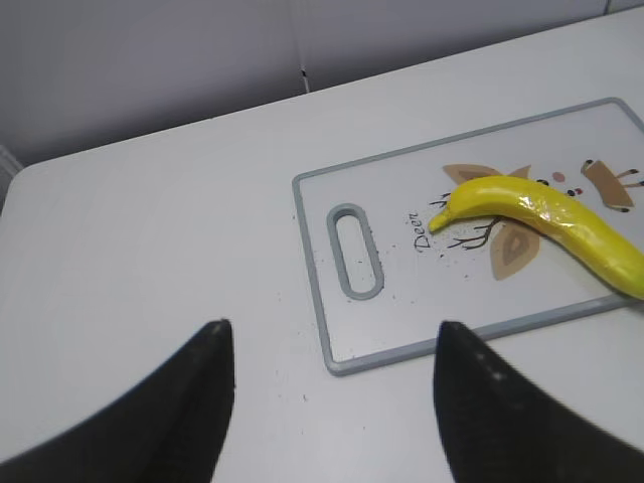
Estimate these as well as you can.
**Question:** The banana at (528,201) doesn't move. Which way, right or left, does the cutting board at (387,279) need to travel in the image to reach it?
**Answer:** right

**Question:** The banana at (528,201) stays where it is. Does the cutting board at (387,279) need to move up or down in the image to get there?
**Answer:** up

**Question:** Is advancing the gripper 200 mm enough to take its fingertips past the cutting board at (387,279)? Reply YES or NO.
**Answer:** NO.

